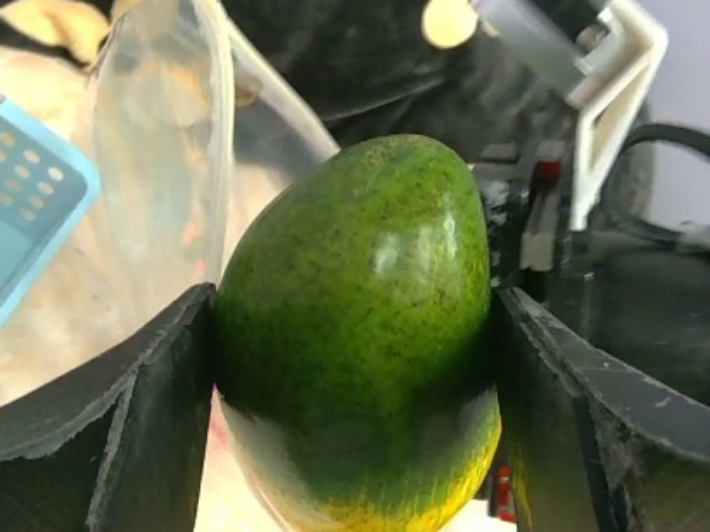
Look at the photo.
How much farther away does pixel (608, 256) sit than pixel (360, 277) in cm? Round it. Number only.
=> 6
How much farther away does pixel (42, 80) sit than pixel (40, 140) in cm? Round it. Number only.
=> 11
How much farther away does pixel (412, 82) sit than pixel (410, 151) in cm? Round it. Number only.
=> 37
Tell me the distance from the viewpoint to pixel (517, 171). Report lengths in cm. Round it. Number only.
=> 18
